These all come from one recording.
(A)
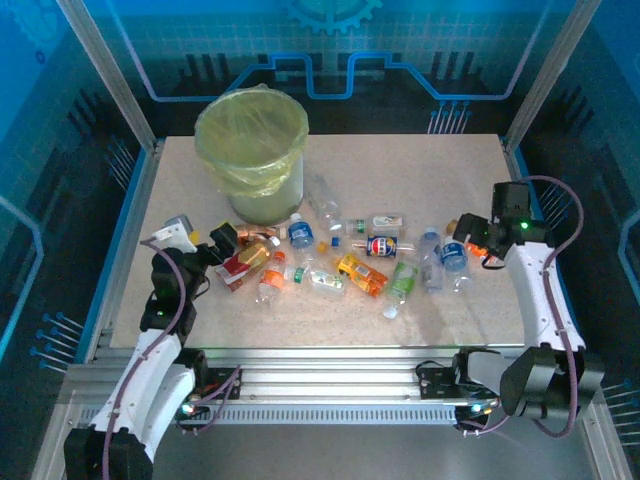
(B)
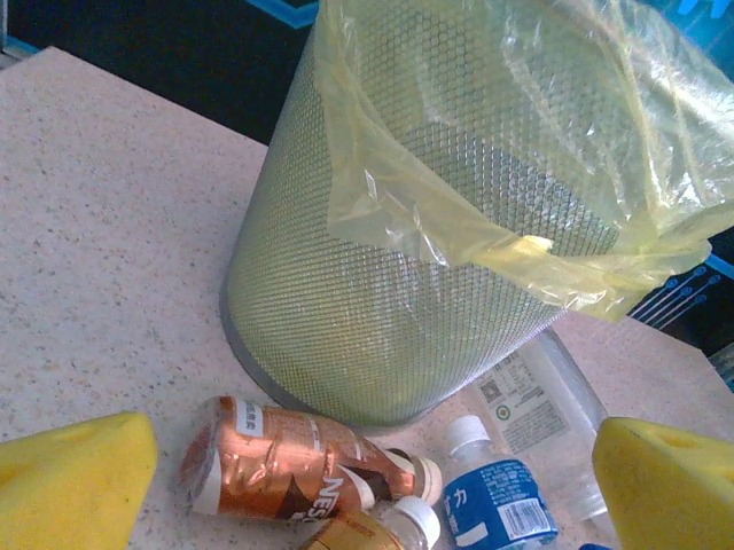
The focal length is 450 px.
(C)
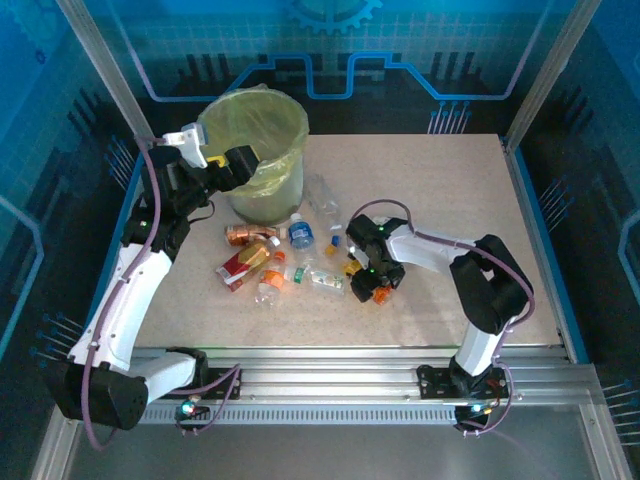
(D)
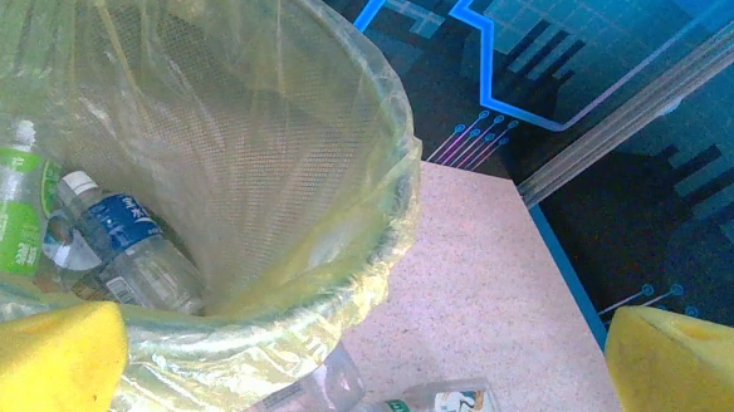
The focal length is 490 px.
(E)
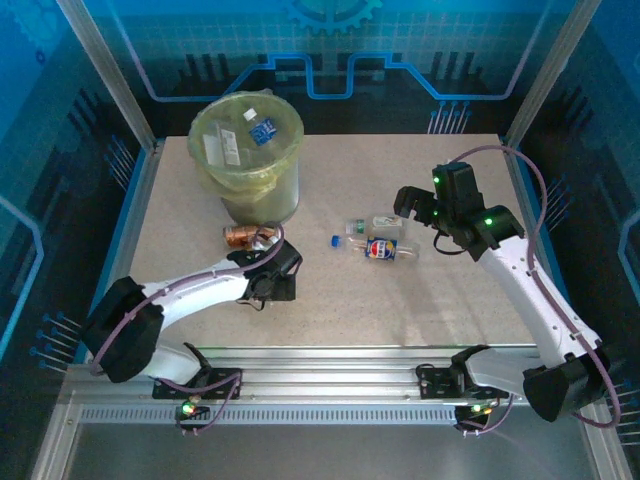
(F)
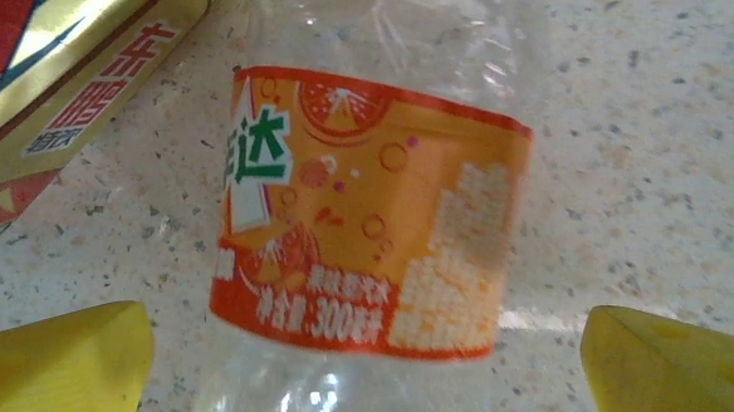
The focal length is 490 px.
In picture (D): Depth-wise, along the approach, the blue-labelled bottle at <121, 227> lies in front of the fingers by 24.5 cm.
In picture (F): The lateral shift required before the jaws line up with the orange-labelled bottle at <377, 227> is 0.2 cm to the right.
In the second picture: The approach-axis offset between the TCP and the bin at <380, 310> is 13.5 cm.
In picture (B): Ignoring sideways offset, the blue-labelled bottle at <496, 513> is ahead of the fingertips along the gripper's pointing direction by 11.0 cm.
